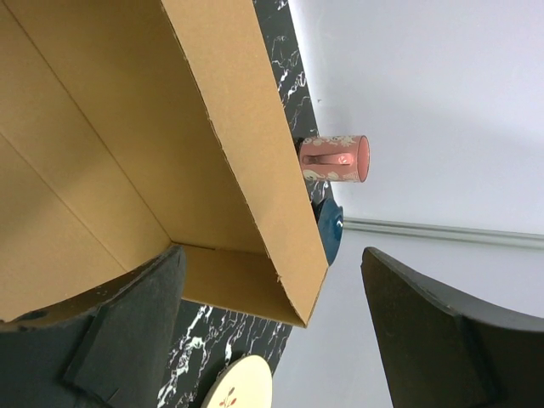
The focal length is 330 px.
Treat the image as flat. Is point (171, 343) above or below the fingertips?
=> Below
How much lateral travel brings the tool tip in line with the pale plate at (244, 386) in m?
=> Left by 0.046 metres
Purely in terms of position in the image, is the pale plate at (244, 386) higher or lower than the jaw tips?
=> Lower
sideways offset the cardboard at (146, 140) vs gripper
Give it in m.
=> Left by 0.097 metres
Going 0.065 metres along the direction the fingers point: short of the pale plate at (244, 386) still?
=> Nope
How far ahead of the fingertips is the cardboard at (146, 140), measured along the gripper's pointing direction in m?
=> Approx. 0.123 metres
